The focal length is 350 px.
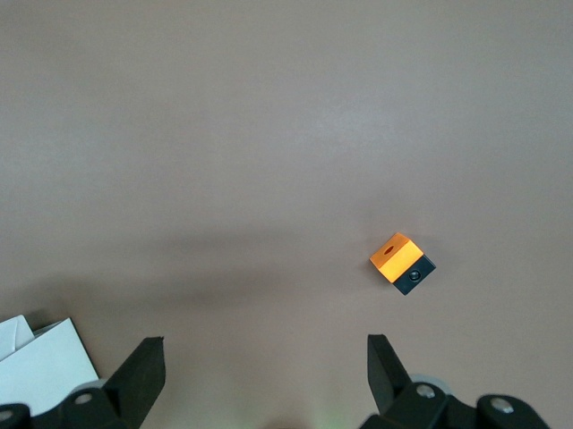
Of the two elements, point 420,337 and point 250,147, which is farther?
point 420,337

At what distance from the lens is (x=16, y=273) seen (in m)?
0.658

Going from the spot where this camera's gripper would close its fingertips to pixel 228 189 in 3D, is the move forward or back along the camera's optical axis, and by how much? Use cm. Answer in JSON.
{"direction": "forward", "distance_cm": 46.6}

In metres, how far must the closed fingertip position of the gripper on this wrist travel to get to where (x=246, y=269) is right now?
0.490

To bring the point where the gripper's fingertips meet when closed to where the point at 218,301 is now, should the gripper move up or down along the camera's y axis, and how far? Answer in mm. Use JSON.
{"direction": "down", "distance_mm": 103}

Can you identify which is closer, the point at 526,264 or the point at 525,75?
the point at 525,75

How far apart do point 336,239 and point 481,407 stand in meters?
0.540

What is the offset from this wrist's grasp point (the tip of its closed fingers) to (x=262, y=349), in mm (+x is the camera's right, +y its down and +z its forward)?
(-39, 198, 505)

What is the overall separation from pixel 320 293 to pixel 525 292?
38.2 centimetres

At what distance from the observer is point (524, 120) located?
0.601 metres

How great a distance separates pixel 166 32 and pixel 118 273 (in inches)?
17.53

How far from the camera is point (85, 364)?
2.142 feet

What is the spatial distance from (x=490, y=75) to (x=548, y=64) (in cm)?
9.8

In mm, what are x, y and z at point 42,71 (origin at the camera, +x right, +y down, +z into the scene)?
(-438, -257, 610)

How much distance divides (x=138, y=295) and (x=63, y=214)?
0.205 meters

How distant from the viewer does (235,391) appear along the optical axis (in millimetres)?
683

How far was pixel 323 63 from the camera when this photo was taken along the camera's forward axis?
1.959 ft

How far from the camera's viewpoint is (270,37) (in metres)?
0.593

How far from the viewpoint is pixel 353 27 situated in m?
0.588

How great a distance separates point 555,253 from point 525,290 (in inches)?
3.34

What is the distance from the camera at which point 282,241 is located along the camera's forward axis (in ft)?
2.098

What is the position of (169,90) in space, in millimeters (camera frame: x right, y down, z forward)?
(-210, -222, 609)

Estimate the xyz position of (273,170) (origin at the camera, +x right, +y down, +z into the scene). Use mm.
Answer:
(-27, -82, 623)

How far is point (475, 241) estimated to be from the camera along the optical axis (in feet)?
2.073
